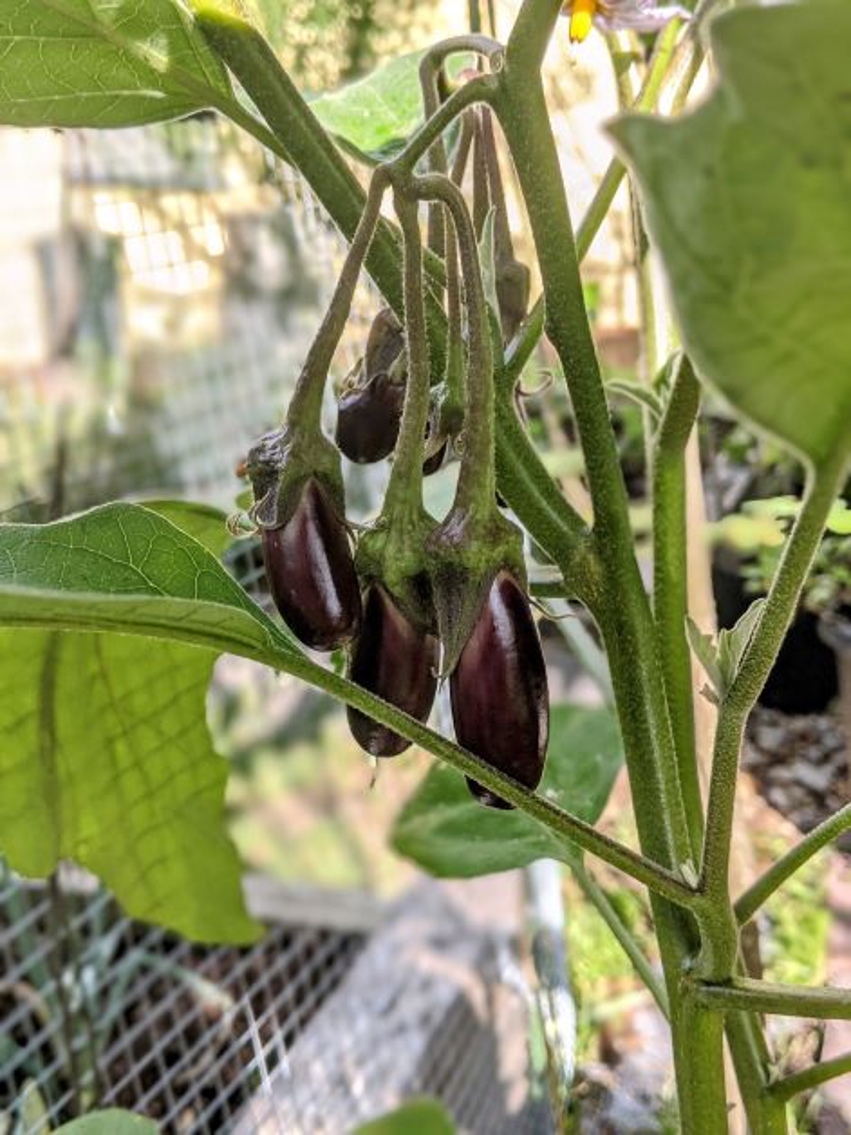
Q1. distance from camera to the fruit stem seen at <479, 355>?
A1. ~34.2 cm

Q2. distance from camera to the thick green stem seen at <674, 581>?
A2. ~40.2 cm

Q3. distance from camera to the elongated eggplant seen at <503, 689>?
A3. ~33.7 cm

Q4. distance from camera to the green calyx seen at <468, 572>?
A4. ~34.3 cm

